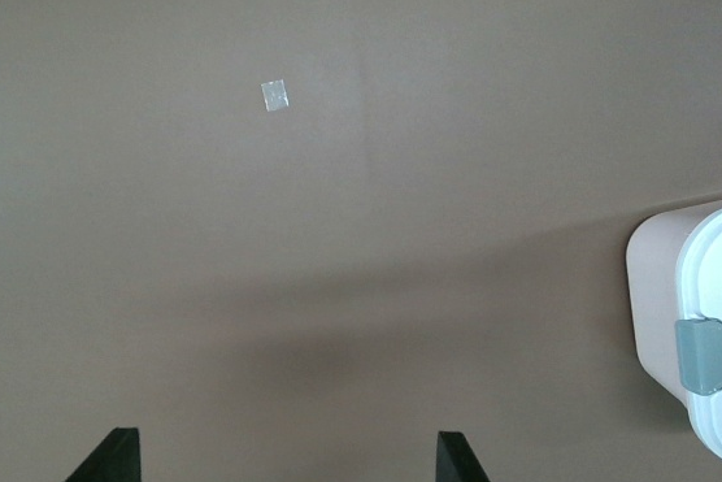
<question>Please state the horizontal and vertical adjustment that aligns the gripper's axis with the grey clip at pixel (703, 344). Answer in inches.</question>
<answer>The gripper should go 12.7 inches right and 1.4 inches down.</answer>
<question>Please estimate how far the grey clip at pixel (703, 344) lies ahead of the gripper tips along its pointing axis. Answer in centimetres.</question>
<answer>24.4 centimetres along the approach axis.</answer>
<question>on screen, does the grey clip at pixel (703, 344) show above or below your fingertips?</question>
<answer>In the photo, the grey clip at pixel (703, 344) is above the fingertips.</answer>
